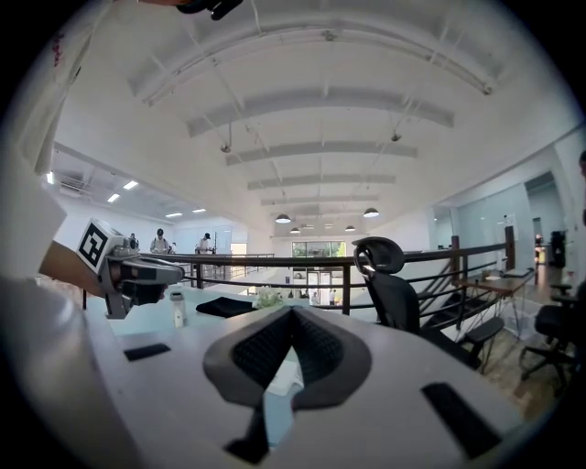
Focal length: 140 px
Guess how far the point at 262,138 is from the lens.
3.03 meters
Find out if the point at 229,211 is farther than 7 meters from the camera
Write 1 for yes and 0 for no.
0
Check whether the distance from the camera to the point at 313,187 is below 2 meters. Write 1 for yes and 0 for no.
0
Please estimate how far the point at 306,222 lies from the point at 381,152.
4.37 meters
